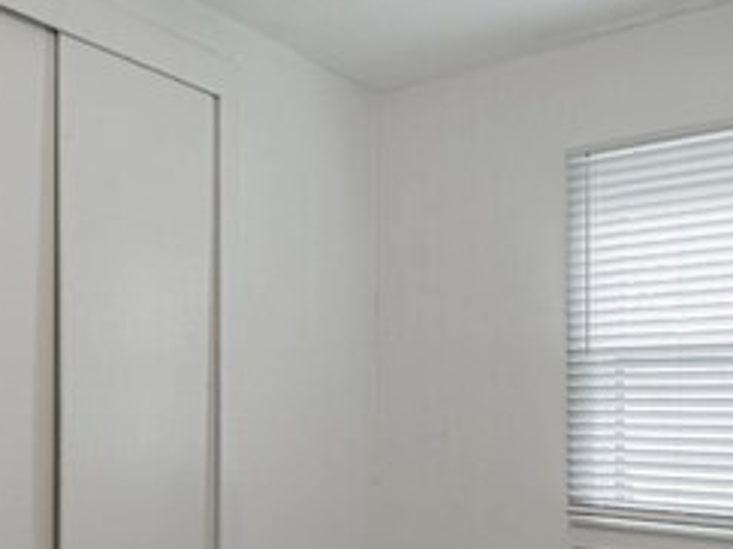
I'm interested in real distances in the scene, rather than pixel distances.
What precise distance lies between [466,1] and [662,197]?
1.08 m

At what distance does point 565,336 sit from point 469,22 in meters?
1.35

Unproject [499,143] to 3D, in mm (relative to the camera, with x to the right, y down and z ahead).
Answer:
(628, -579, 3658)

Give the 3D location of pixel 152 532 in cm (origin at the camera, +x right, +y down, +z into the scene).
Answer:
(-77, 96, 285)

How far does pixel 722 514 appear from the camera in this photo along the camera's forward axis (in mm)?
2810

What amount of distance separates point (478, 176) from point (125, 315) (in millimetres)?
1716

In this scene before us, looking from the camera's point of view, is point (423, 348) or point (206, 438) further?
point (423, 348)

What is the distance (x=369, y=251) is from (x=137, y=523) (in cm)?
179

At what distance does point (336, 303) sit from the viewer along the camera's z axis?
3798mm

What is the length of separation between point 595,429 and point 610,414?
10 centimetres

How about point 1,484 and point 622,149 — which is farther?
point 622,149

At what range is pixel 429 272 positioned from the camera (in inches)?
150

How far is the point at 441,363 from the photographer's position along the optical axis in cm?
371

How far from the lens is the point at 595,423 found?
10.5ft

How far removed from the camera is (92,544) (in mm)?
2661

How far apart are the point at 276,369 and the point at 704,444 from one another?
1.82m

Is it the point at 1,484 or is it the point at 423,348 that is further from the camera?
the point at 423,348

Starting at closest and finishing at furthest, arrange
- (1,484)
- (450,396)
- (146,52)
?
(1,484) < (146,52) < (450,396)

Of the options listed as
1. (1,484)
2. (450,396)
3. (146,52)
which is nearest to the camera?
(1,484)

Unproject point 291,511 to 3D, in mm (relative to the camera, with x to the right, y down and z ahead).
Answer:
(-323, 1064, 3403)

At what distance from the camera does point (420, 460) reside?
3723 mm

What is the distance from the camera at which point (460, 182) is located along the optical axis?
3766 millimetres

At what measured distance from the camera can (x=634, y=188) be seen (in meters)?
3.21
